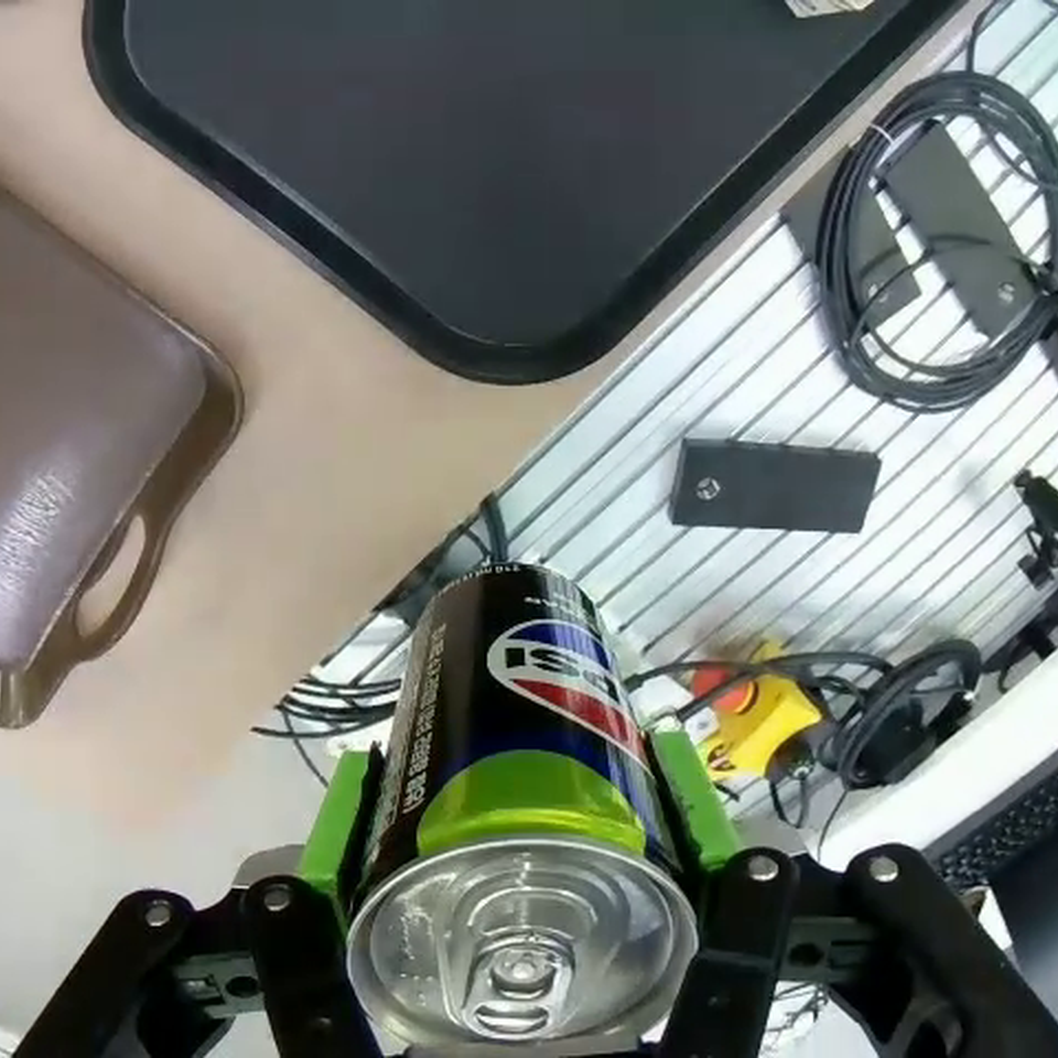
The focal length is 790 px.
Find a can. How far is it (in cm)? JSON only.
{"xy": [525, 913], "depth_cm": 9.7}
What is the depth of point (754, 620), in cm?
60.9
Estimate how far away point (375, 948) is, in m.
0.099
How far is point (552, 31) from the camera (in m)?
0.258
